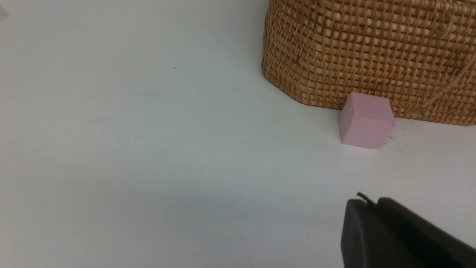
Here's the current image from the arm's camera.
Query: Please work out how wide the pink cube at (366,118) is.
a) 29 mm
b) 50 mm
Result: b
